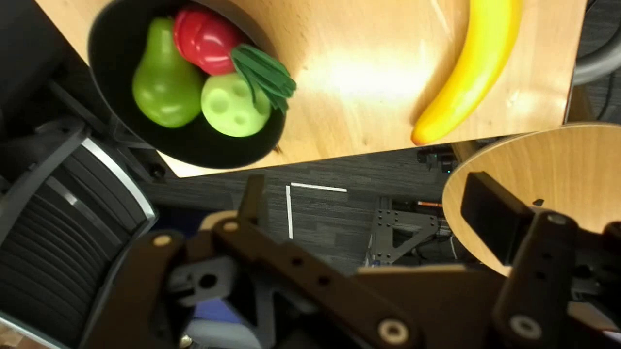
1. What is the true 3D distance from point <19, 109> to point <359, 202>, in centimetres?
140.2 cm.
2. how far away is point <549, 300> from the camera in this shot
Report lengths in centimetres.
7.4 cm.
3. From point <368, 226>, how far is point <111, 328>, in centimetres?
187.4 cm.
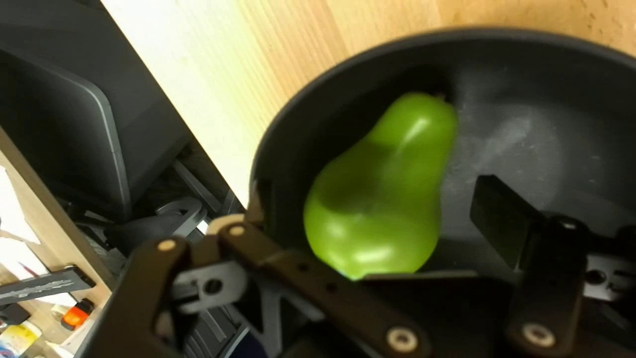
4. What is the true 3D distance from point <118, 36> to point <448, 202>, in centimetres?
117.8 cm.
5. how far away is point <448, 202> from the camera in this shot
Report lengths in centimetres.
20.1 cm.
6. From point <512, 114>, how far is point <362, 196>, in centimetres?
7.8 cm.
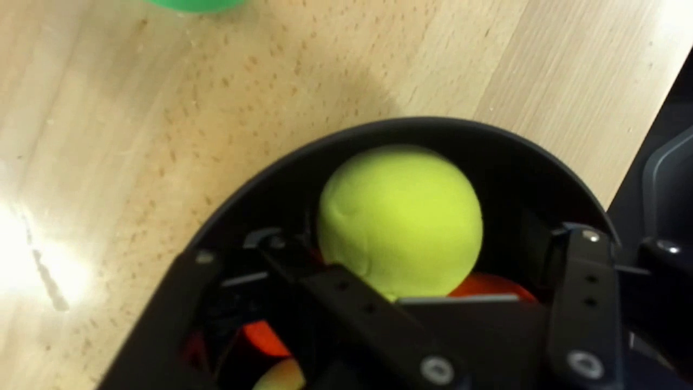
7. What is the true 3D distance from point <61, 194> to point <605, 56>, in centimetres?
26.7 cm.
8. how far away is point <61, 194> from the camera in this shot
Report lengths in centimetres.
14.5 cm.
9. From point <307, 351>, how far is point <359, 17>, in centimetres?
13.3 cm.
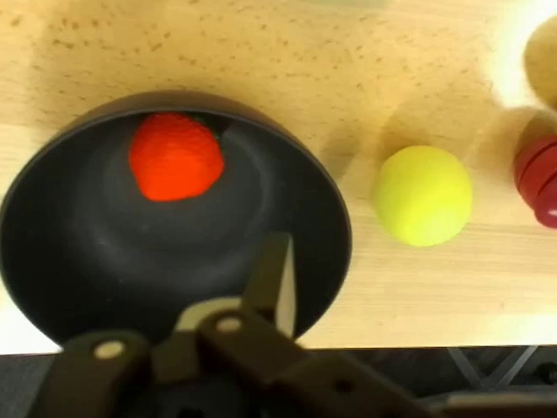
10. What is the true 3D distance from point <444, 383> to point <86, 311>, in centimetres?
165.1 cm.
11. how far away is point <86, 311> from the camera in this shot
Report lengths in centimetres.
36.3 cm.
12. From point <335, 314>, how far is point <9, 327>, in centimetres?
21.1 cm.
